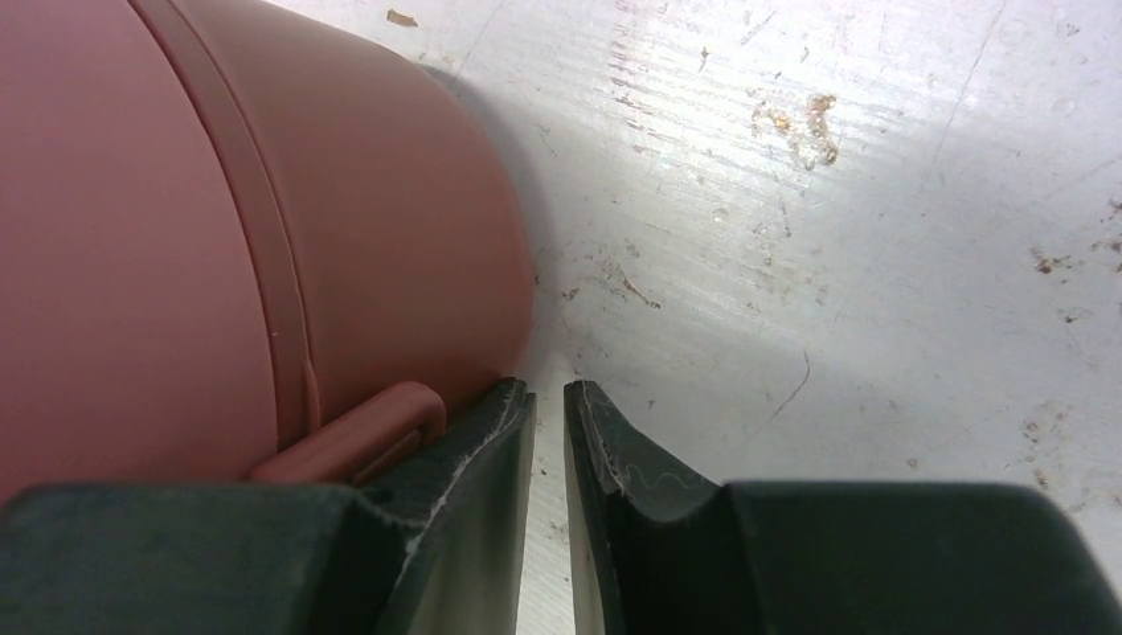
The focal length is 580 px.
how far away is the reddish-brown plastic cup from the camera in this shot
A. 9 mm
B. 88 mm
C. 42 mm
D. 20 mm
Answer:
B
